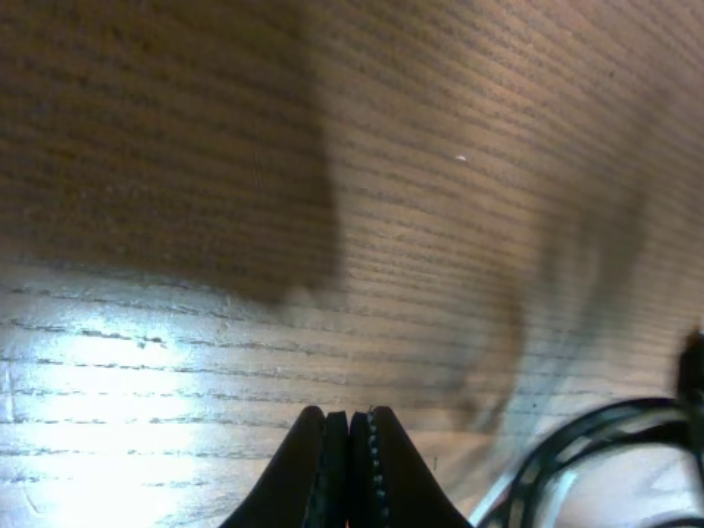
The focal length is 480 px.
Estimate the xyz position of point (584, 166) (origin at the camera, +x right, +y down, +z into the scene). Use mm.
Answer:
(67, -28, 138)

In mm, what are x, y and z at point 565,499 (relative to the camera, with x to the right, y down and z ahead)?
(106, 116, 235)

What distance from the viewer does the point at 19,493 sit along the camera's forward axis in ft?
0.324

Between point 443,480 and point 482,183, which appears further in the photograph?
point 443,480

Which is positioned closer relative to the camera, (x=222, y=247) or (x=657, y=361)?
(x=222, y=247)

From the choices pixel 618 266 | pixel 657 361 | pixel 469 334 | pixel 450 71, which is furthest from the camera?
pixel 657 361

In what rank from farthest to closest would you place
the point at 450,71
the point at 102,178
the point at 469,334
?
the point at 469,334 > the point at 450,71 > the point at 102,178

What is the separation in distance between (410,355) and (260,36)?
9.1cm

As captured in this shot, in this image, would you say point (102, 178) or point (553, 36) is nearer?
point (102, 178)

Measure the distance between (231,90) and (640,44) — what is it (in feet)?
0.366

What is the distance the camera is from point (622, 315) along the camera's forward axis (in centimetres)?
18.4

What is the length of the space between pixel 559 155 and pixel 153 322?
0.367 ft

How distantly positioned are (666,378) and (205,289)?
23.1cm

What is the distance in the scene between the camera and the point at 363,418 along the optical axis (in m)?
0.090

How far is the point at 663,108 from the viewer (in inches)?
5.66

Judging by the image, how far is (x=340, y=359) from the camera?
0.411 ft

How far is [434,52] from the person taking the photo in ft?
0.332

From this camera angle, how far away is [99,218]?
0.084 meters

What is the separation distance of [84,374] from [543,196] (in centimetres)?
12.2

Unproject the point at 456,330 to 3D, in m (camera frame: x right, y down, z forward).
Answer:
(0.031, 0.020, 0.142)

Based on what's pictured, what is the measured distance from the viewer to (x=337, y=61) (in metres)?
0.092

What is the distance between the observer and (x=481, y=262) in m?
0.135

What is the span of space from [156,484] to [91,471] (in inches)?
0.64
